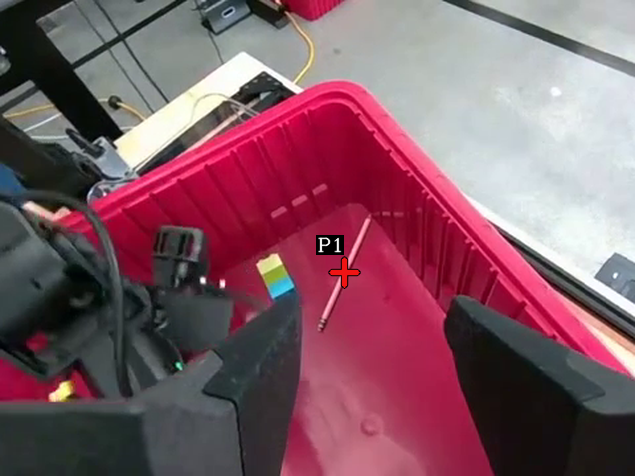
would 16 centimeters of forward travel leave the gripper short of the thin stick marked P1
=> Yep.
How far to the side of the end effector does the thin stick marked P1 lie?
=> Around 0.4 centimeters left.
